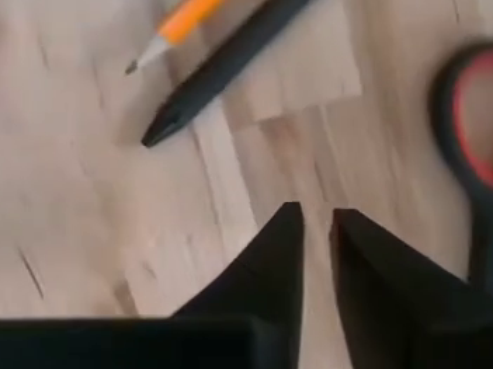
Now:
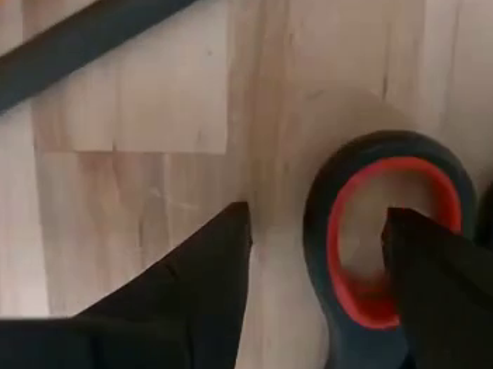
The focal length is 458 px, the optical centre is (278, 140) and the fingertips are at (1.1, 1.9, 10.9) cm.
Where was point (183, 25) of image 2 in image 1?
[311, 15]
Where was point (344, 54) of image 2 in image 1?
[424, 1]
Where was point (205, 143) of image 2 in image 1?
[347, 89]
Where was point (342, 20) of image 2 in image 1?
out of view
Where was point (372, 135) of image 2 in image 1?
[459, 52]
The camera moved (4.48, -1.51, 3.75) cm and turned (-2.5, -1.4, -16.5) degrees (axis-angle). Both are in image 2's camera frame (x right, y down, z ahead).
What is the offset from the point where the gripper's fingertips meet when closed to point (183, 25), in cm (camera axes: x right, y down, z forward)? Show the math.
Match in image 1: (311, 15)
Lens distortion: small
Without the rotation = (311, 15) rotated by (2.5, 1.4, 16.5) degrees = (360, 10)
Parallax in x = 360 - 183 = 177 px
Pixels from centre = 360 - 278 = 82 px
Depth = (focal length * move right - pixels from centre * move ahead) / parallax = (458 * 4.48 - 82 * 3.75) / 177 = (2051.84 - 307.5) / 177 = 1744.34 / 177 = 9.9 cm
Right of the camera = (x - centre x) * depth / focal length = (183 - 278) * 9.9 / 458 = -2.1 cm
Down from the camera = (y - centre y) * depth / focal length = (25 - 140) * 9.9 / 458 = -2.5 cm
From the fingertips = (right, down, depth) - fingertips = (-2.1, -2.5, 9.9) - (1.1, 1.9, 10.9) = (-3.2, -4.4, -1.0) cm
If I closed now, would that point be between the fingertips? no
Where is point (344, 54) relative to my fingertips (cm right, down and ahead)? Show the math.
Match in image 1: (424, 1)
Lens distortion: small
Without the rotation = (424, 1) rotated by (2.5, 1.4, 16.5) degrees = (475, 28)
Parallax in x = 475 - 344 = 131 px
Pixels from centre = 475 - 278 = 197 px
Depth = (focal length * move right - pixels from centre * move ahead) / parallax = (458 * 4.48 - 197 * 3.75) / 131 = (2051.84 - 738.75) / 131 = 1313.09 / 131 = 10.0 cm
Right of the camera = (x - centre x) * depth / focal length = (344 - 278) * 10.0 / 458 = 1.4 cm
Down from the camera = (y - centre y) * depth / focal length = (54 - 140) * 10.0 / 458 = -1.9 cm
From the fingertips = (right, down, depth) - fingertips = (1.4, -1.9, 10.0) - (1.1, 1.9, 10.9) = (0.3, -3.8, -0.9) cm
If I closed now, would that point be between the fingertips? no
